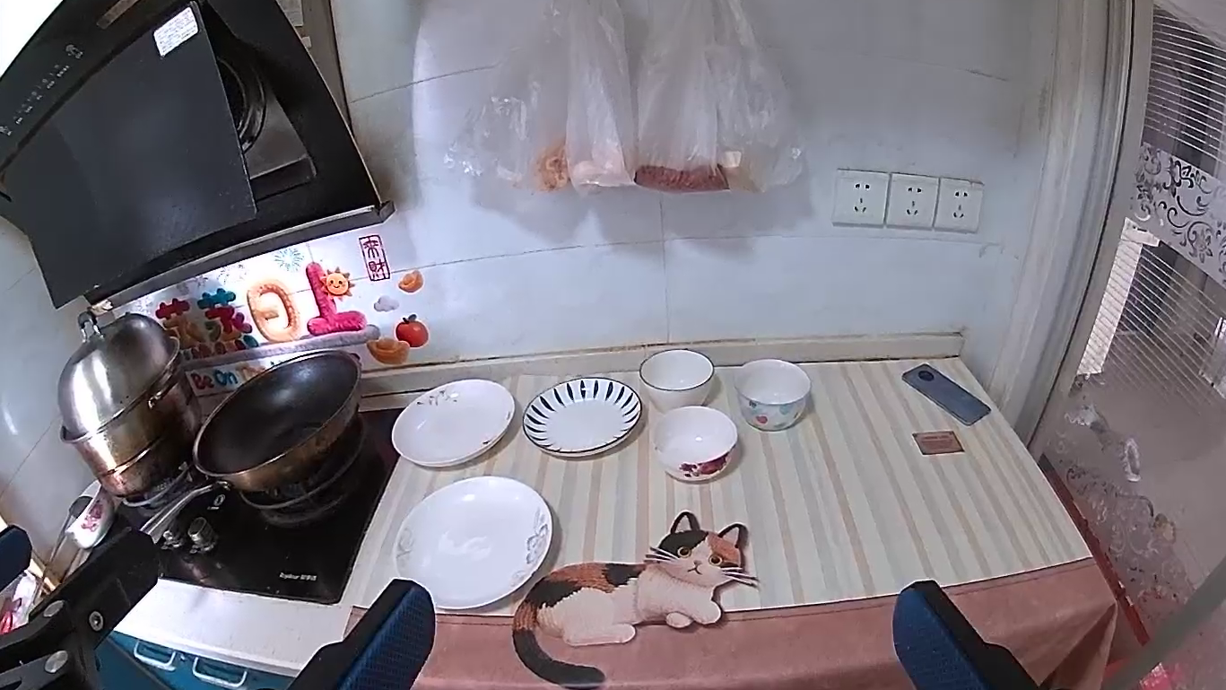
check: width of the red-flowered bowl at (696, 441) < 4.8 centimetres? No
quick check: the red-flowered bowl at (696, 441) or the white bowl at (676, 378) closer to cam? The red-flowered bowl
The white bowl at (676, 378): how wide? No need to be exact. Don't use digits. Eleven centimetres
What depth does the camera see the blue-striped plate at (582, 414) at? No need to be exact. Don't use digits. Eighty-one centimetres
